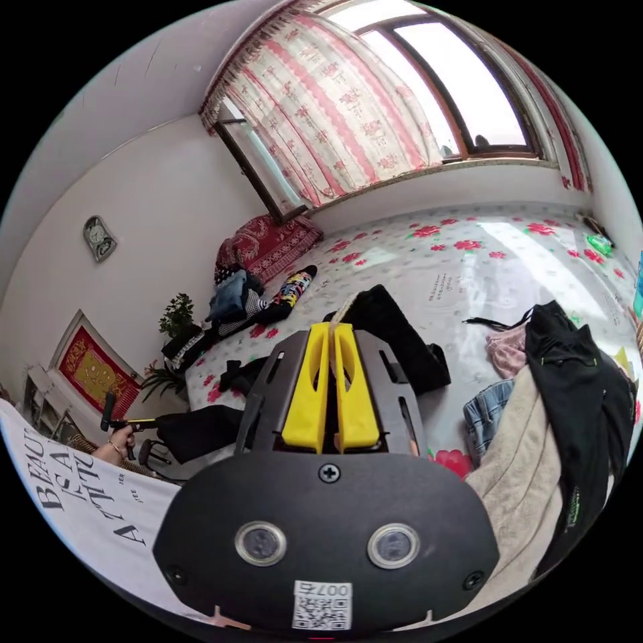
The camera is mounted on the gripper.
**Question:** Find the distance between point (171, 216) and the camera. Roughly is fine. Tell me briefly.
**Answer:** Approximately 1.4 m.

**Question:** Give me the range from the camera to point (322, 264). Roughly is fine. Tell me briefly.
**Answer:** It's 1.4 m away.

**Question:** i need the depth for point (172, 232)
Roughly is fine. Tell me briefly.
**Answer:** It's about 1.5 m away.

